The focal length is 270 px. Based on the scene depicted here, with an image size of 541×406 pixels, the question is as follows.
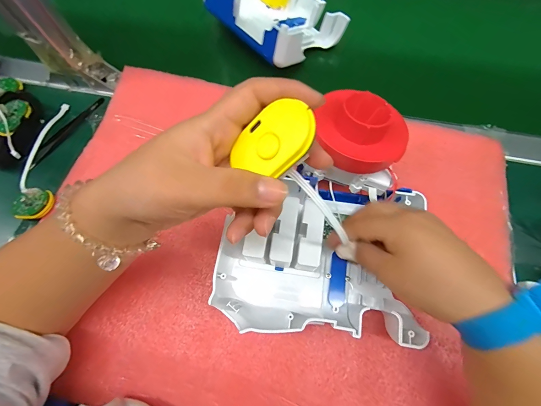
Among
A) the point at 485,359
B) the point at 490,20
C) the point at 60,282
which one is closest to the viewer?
the point at 485,359

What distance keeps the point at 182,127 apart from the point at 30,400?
0.236 meters

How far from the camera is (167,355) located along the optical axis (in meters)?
0.256

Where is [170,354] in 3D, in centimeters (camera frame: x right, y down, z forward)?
(-9.7, 14.6, 25.7)

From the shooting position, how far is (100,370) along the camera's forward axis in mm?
255

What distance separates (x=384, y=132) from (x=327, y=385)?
0.760ft

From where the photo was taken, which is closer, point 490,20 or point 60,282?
point 60,282

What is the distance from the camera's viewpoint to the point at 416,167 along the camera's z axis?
32.3 centimetres

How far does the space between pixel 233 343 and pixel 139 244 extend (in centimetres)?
13.9

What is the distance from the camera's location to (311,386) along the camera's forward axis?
244mm

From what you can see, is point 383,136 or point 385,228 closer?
point 385,228

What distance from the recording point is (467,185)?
1.012ft

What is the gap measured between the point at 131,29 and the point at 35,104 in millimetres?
403

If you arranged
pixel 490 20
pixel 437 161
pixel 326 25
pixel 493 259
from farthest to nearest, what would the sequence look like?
pixel 490 20 > pixel 326 25 > pixel 437 161 > pixel 493 259

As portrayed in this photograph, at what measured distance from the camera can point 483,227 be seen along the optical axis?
28.9 cm

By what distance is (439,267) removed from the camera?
173mm

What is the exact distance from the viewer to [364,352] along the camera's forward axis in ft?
0.831

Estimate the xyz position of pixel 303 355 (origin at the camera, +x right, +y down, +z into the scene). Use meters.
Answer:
(0.031, 0.146, 0.253)

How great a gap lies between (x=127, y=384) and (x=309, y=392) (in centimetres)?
17.0

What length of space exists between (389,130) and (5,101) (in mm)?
497

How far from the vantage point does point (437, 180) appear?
1.036 feet

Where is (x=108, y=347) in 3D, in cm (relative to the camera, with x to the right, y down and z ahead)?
(-16.0, 14.2, 26.2)

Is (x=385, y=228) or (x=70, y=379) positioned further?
(x=70, y=379)
